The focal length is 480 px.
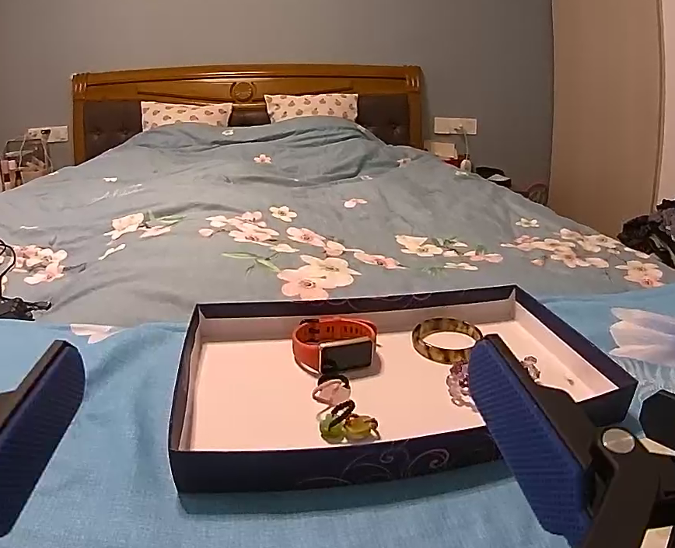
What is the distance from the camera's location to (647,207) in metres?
1.83

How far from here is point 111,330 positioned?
0.39 m

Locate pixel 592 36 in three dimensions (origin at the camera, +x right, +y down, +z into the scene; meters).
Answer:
(1.365, -1.146, 1.991)

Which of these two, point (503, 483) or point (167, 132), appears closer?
point (503, 483)

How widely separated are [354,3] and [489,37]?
0.78 m

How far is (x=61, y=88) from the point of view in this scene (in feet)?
6.83

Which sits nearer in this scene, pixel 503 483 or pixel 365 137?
pixel 503 483

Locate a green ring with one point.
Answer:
[346, 425]

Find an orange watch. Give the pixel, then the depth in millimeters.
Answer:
(337, 345), 348 millimeters

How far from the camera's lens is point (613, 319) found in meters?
0.43

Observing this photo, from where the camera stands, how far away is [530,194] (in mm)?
2638

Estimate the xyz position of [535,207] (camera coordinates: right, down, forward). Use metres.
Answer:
(0.556, -0.170, 1.251)

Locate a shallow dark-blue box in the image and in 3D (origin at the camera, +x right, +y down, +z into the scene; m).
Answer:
(317, 472), at (-0.008, 0.106, 0.241)

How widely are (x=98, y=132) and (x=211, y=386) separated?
2229mm

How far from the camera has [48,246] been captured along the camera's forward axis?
2.884 ft

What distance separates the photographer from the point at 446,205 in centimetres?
126.7

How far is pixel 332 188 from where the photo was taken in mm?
1454

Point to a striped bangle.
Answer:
[445,340]

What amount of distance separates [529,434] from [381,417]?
230mm

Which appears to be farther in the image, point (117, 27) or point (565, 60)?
point (565, 60)

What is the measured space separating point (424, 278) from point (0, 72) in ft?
8.45
